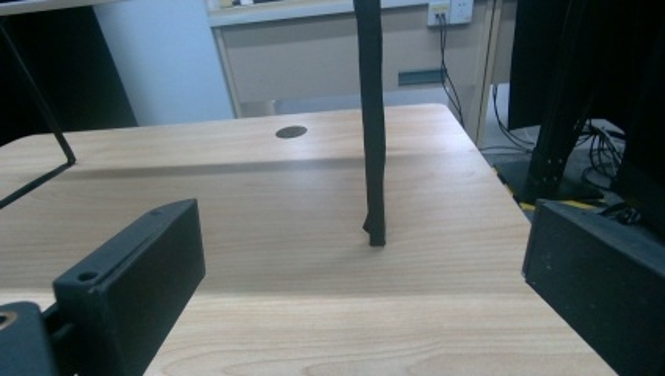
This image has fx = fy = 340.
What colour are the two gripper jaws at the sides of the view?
Black or dark grey

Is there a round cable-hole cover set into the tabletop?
Yes, a round cover is set into the tabletop near its far edge.

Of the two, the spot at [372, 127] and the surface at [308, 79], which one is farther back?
the surface at [308, 79]

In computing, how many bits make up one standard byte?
One standard byte is made up of eight bits.

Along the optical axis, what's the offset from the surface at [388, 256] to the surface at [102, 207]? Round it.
12 centimetres

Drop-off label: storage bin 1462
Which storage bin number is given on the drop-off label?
Bin 1462

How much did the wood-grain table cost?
The photo can't tell us what the table cost.

